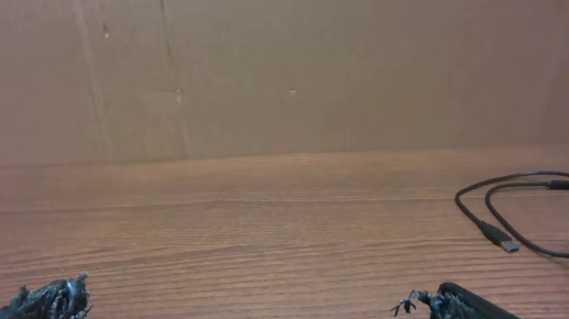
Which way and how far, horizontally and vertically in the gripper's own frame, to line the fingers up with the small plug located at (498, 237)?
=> The in-plane displacement from the gripper axis to the small plug located at (498, 237) amounts to 0.252 m to the right and 0.153 m down.
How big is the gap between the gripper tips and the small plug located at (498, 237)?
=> The Euclidean distance from the gripper fingertips to the small plug located at (498, 237) is 0.383 m.
